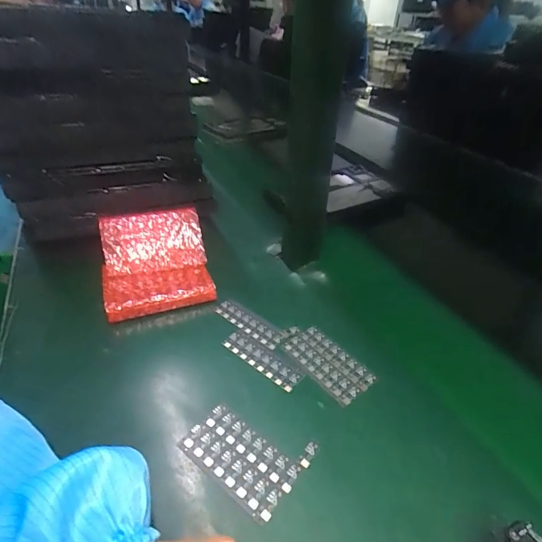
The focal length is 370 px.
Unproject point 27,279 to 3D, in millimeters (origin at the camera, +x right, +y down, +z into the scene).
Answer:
(-305, 11, 466)

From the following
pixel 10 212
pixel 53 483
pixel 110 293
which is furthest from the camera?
pixel 10 212

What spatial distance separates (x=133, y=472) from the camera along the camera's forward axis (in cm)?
24.2

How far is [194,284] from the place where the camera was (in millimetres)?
456

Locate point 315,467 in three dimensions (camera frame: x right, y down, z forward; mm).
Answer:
(36, 160, 302)

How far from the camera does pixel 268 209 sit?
2.344 ft

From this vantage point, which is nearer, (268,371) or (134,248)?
(268,371)

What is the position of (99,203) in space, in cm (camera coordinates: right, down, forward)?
(-23.0, -9.1, 49.7)

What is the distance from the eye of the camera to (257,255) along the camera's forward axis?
55.2 centimetres

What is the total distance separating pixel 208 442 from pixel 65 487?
0.118m

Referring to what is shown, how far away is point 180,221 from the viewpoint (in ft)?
1.606

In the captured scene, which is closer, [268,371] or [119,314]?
[268,371]

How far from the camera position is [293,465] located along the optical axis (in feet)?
0.983

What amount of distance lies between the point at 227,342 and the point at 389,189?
496 millimetres

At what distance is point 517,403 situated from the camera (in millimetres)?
357

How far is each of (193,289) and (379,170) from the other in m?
0.644

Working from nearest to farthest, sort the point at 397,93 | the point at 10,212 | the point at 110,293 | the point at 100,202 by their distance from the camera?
1. the point at 110,293
2. the point at 100,202
3. the point at 10,212
4. the point at 397,93

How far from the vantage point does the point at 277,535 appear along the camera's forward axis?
0.260 m

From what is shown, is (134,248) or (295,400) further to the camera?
(134,248)

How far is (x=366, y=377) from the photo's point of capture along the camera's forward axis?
1.217 ft

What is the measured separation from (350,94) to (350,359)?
158.6 centimetres

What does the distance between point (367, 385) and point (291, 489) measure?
126 mm
